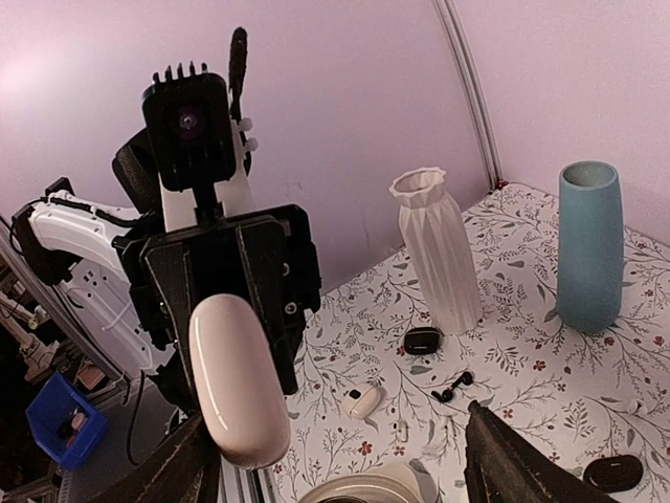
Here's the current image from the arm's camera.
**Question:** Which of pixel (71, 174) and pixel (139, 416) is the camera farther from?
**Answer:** Pixel (139, 416)

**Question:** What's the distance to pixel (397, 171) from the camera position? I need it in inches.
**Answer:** 29.1 in

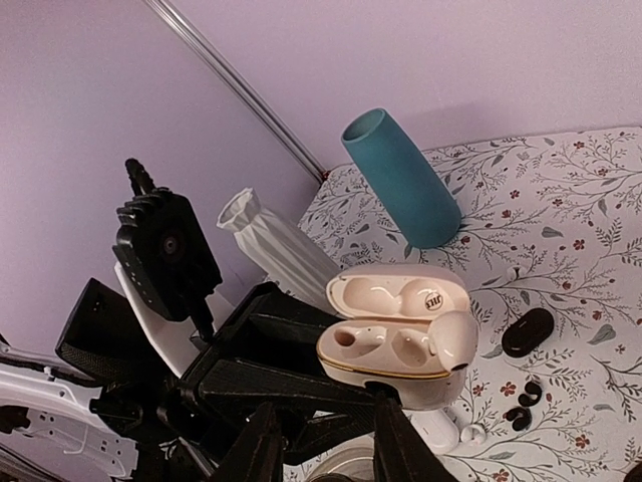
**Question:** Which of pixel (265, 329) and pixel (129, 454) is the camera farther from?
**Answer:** Pixel (129, 454)

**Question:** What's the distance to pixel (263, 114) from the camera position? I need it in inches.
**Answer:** 32.1 in

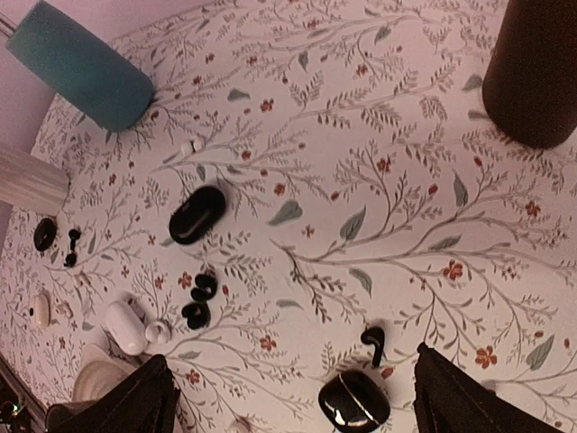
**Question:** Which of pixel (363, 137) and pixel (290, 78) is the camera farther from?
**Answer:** Pixel (290, 78)

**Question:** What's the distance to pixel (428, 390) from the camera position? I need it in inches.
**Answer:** 2.7 in

